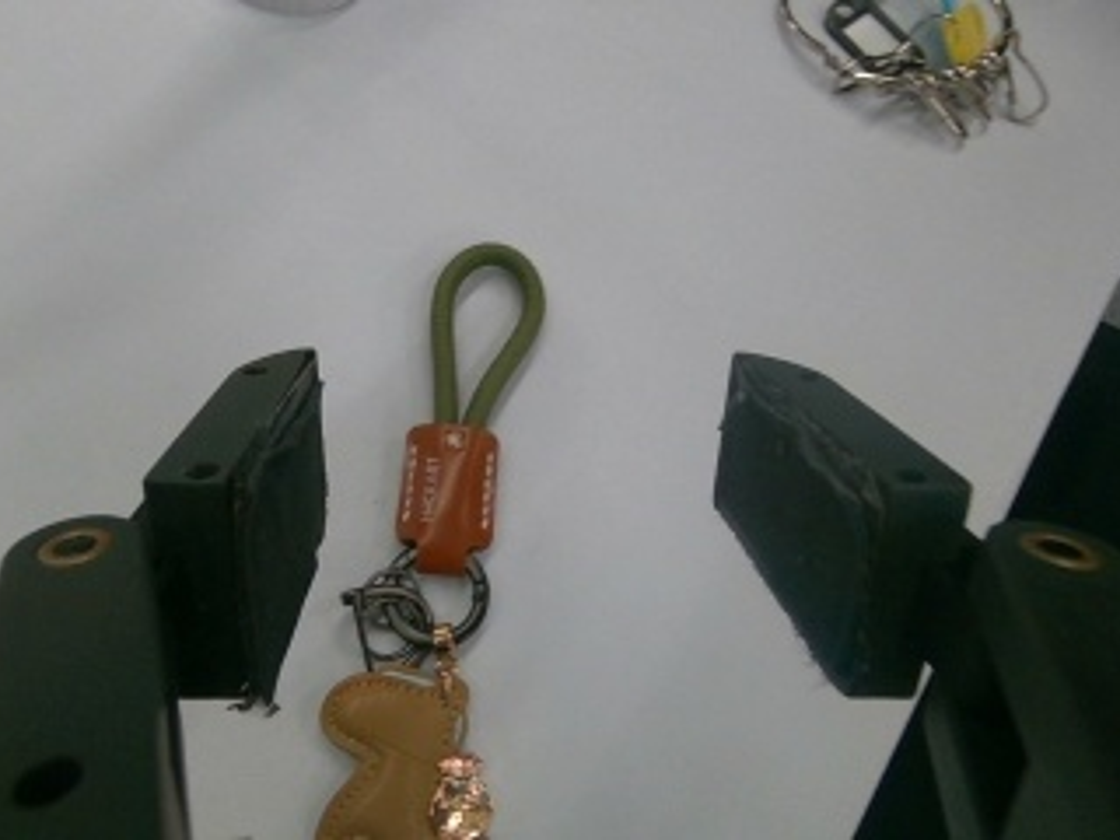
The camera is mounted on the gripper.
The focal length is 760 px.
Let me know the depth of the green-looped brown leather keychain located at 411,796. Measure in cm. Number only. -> 17.4
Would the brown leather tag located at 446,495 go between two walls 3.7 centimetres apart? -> yes
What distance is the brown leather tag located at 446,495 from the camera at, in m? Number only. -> 0.200
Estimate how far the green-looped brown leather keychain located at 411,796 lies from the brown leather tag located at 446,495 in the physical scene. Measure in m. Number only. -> 0.072
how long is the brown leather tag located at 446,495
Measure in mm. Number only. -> 39
